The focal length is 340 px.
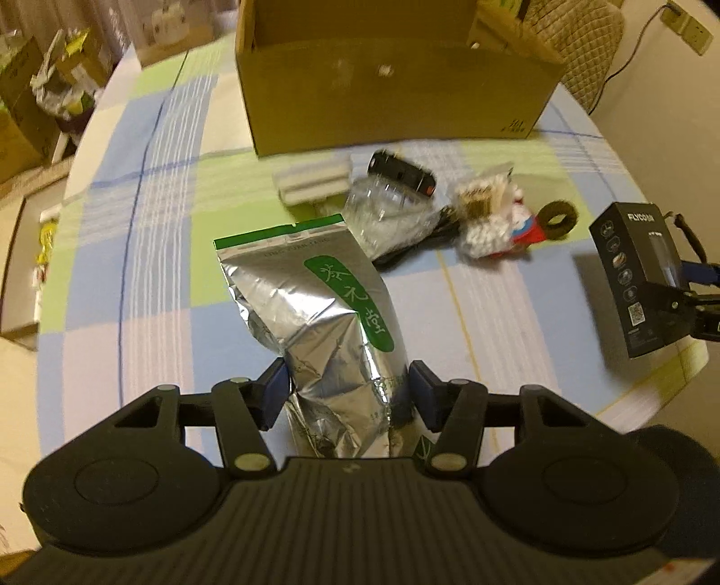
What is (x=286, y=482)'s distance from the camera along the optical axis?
0.054 metres

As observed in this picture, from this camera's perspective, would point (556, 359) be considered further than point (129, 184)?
No

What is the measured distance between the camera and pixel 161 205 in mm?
291

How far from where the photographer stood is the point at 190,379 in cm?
23.0

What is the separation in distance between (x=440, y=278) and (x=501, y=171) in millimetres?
116

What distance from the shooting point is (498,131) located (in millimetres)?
343

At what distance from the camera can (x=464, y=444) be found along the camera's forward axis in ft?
0.216

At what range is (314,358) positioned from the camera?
0.131 metres

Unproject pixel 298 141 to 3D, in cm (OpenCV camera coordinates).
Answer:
(-5.3, -14.3, 30.8)

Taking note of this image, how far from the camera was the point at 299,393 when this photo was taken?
0.131 metres

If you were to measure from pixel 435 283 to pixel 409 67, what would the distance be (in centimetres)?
19.1

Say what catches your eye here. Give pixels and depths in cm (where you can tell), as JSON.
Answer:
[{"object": "checked tablecloth", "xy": [158, 270], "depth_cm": 26.4}, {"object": "cotton swab pack", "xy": [484, 212], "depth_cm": 25.6}, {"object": "clear plastic bag", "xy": [387, 212]}, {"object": "green label", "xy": [360, 302], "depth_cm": 13.9}, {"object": "brown ring", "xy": [558, 216]}]

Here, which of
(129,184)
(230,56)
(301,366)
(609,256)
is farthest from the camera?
(230,56)

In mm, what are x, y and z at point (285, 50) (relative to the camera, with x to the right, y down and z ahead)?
(-51, -181, 208)

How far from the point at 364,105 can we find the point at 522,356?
0.868 ft

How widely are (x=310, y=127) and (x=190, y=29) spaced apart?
0.349m

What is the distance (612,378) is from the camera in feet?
0.808
